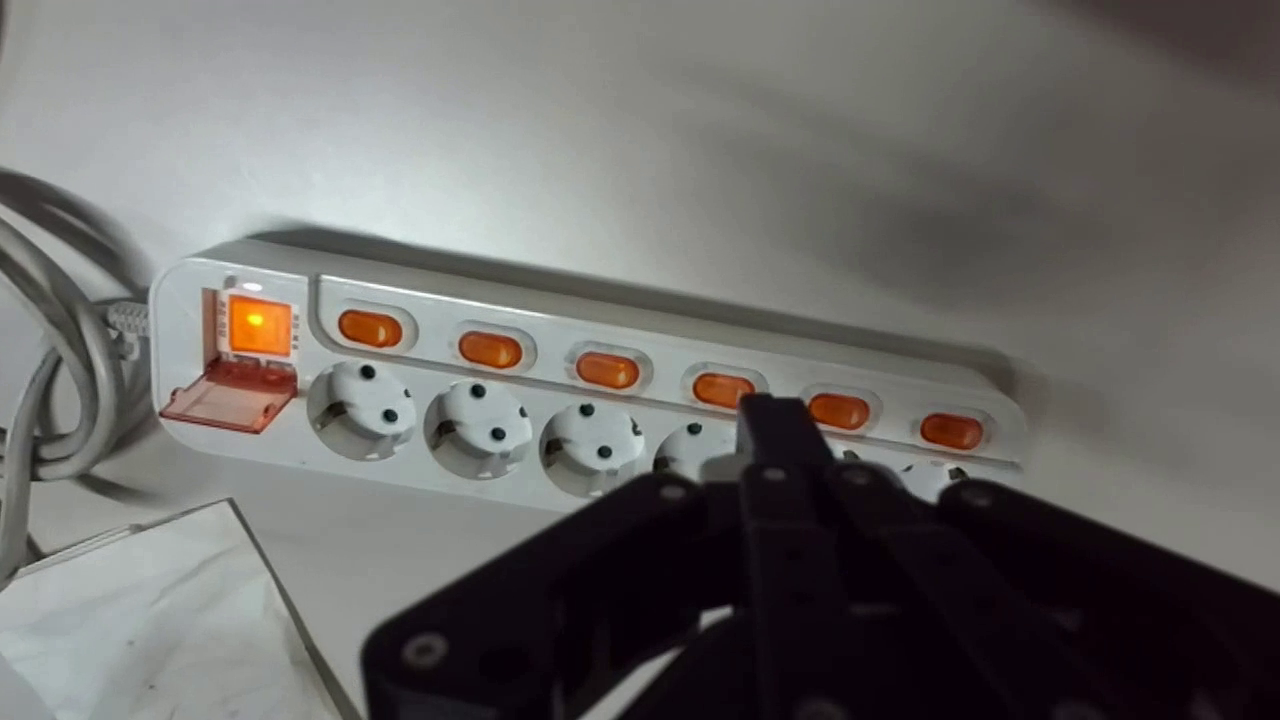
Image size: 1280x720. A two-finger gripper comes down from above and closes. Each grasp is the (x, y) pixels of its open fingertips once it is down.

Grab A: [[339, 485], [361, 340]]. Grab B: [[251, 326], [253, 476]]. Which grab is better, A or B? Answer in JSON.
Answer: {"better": "B", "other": "misses"}

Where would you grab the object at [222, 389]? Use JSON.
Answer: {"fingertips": [[238, 439], [244, 360]]}

